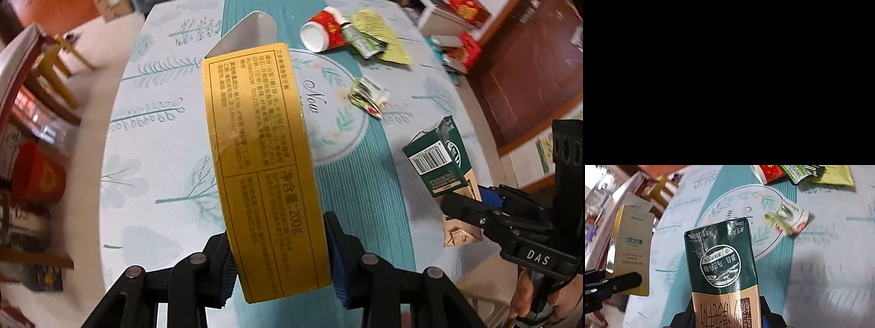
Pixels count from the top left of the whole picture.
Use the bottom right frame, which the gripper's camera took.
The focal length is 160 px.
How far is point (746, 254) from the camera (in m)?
0.11
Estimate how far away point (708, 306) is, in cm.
10.3
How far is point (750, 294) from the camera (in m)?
0.10
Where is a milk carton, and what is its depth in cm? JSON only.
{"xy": [724, 289], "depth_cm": 10.6}
